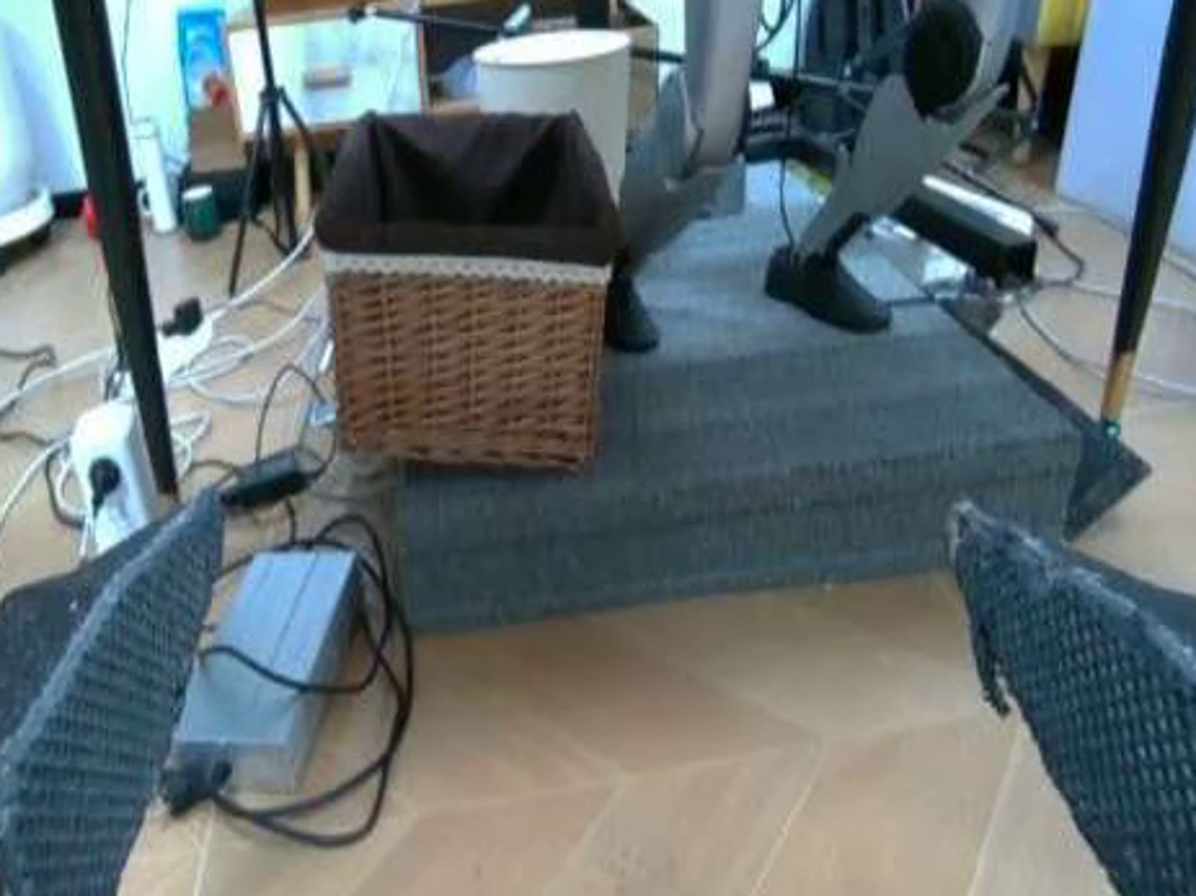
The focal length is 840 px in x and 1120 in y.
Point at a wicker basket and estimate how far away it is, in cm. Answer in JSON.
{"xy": [463, 352], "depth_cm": 91.7}
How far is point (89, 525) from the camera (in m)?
1.141
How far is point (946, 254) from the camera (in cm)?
137.3
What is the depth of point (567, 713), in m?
0.869
